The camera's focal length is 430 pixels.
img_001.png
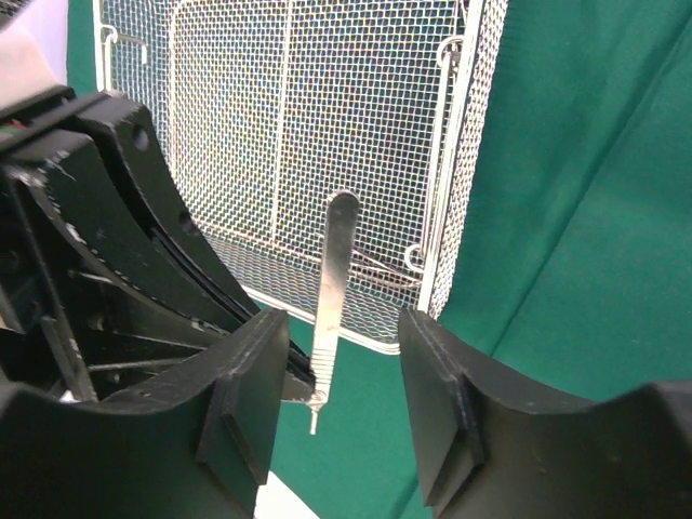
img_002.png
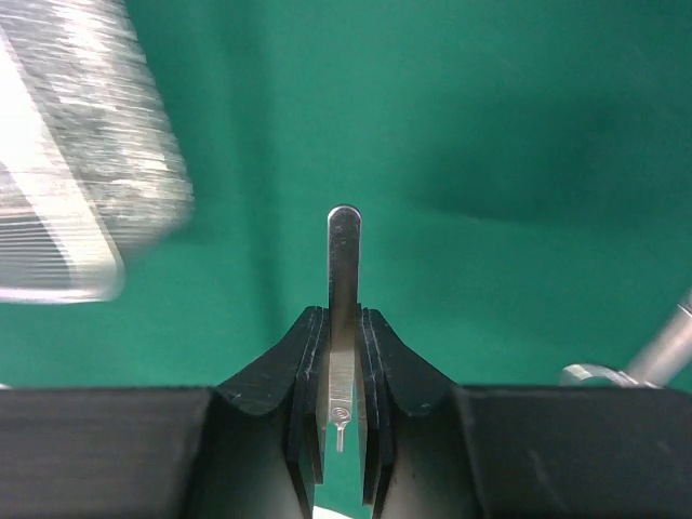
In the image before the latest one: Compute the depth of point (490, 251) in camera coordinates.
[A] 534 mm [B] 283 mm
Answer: [B] 283 mm
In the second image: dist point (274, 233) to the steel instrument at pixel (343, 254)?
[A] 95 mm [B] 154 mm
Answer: [A] 95 mm
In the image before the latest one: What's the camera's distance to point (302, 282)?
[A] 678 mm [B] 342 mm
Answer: [B] 342 mm
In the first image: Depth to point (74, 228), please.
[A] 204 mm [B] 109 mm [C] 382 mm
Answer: [B] 109 mm
